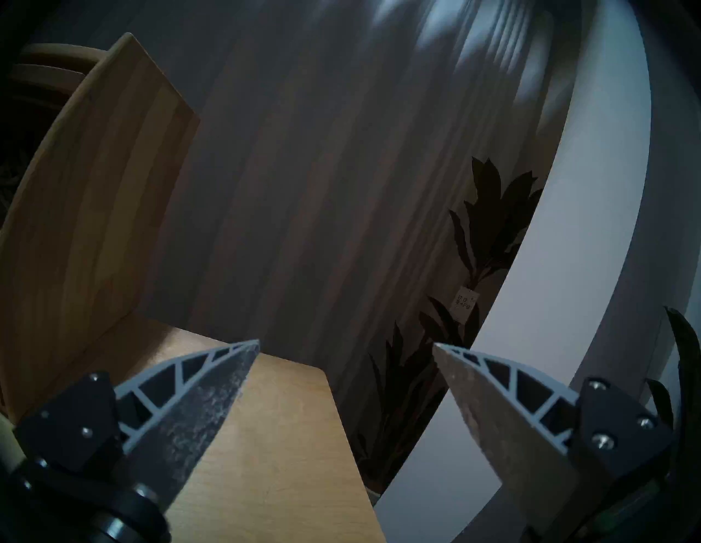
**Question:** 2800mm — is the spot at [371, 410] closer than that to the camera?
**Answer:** Yes.

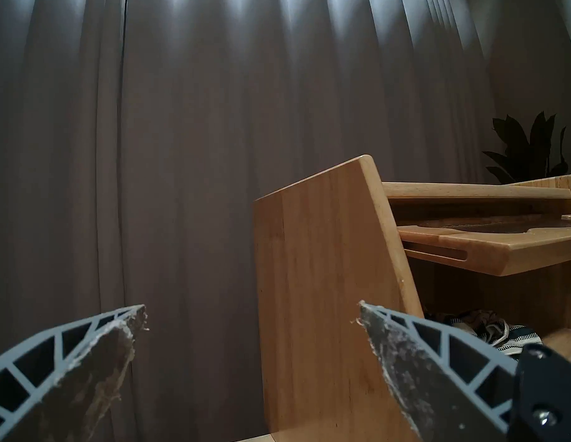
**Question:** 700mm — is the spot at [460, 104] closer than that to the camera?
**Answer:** No.

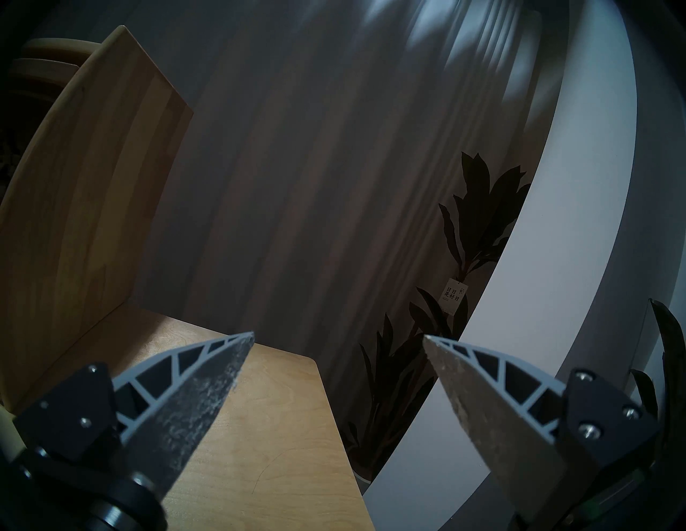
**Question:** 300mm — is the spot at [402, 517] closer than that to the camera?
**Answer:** No.

